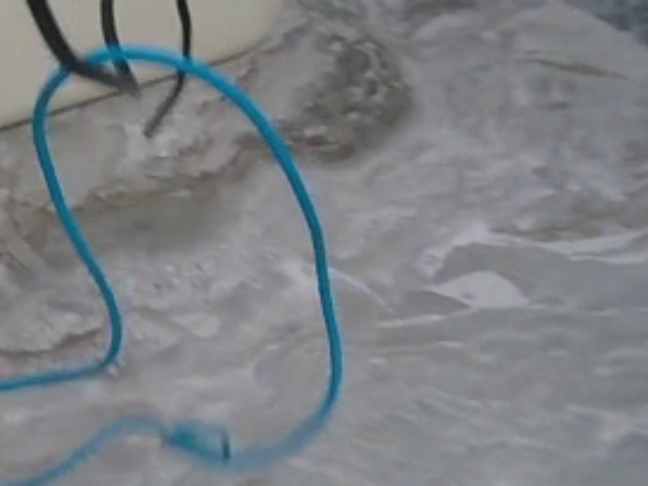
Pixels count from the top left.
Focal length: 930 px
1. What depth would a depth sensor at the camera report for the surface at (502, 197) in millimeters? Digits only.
407
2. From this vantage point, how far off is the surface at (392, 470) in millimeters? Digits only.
292
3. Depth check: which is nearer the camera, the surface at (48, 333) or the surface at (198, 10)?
surface at (48, 333)
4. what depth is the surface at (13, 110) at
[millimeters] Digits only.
359
